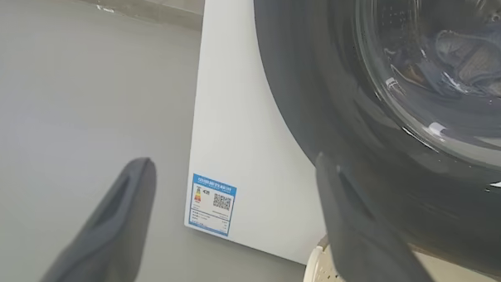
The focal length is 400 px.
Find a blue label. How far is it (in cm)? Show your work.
Pixel: (212, 205)
Opposite edges: (189, 201), (232, 209)
Apparent size = √((232 - 189)² + (209 - 201)²) = 44 px
True size ≈ 6.8 cm
Distance = focal length × true size / apparent size = 400 × 6.8 / 44 = 61.8 cm
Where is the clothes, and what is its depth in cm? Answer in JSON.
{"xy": [484, 60], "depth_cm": 50.5}
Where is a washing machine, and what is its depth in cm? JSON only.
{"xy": [247, 77], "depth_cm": 47.8}
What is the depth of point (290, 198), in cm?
56.0
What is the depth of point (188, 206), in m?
0.624
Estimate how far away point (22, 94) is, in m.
0.905
